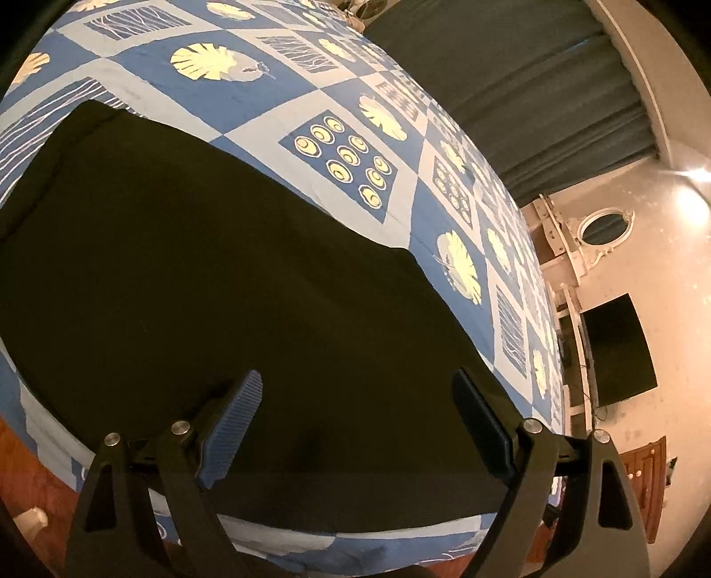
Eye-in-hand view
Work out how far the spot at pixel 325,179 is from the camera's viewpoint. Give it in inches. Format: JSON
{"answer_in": 9.7}
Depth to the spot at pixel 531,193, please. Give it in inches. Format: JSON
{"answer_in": 94.7}
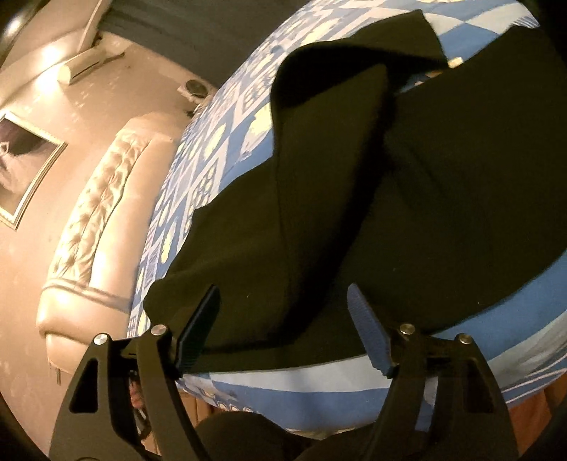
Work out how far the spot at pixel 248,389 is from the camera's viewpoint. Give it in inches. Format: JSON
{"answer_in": 6.2}
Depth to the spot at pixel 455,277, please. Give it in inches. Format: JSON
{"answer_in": 3.2}
